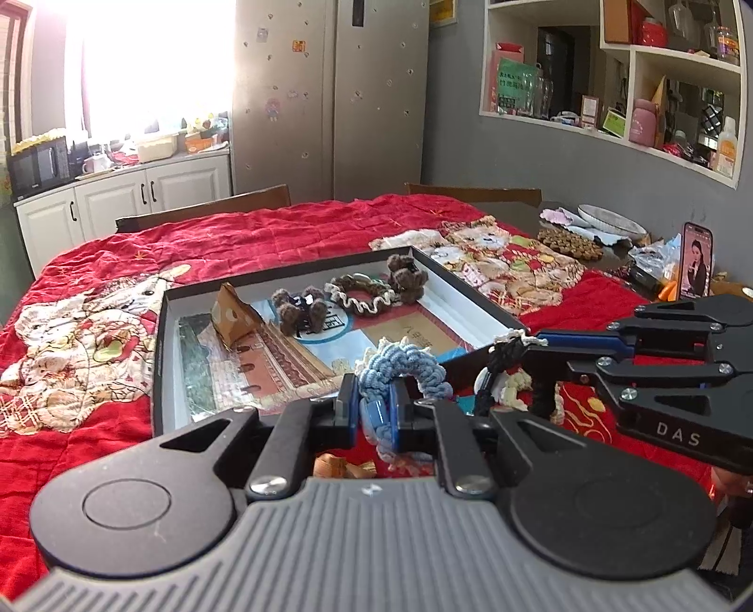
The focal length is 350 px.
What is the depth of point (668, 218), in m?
0.667
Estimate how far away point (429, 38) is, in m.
1.424
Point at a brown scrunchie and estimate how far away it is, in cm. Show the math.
Location: (382, 294)
Edges: (328, 283), (390, 306)
Apparent span = √((390 - 328)² + (306 - 283)²) = 66 px
Real span ≈ 7.7 cm
Depth = focal length × real span / apparent span = 350 × 7.7 / 66 = 40.8 cm
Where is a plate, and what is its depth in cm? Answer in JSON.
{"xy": [602, 220], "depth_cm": 78.4}
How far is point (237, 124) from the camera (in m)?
1.246
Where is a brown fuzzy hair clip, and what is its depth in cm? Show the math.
Location: (406, 279)
Edges: (391, 255), (421, 297)
Apparent span = √((421 - 391)² + (297 - 255)²) = 52 px
Real span ≈ 5.9 cm
Depth = focal length × real span / apparent span = 350 × 5.9 / 52 = 39.7 cm
